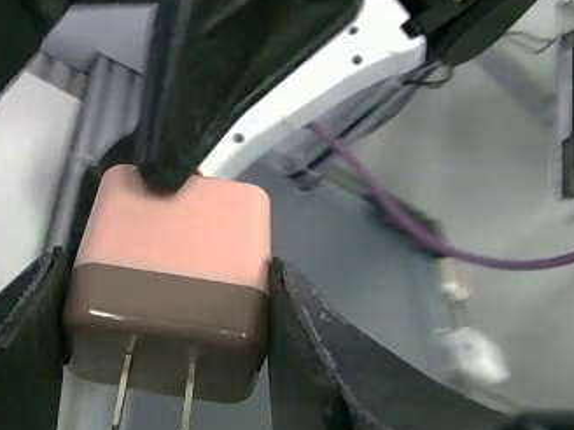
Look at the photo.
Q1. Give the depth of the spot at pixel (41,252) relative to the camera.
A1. 57.0 cm

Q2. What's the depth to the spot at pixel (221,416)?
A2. 59.3 cm

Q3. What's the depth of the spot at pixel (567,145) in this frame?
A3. 61.6 cm

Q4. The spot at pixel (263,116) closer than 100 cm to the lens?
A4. Yes

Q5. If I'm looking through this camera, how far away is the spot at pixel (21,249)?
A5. 55.8 cm

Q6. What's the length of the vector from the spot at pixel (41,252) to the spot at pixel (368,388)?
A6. 53.6 cm

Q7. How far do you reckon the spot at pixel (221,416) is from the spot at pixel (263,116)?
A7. 26.6 cm

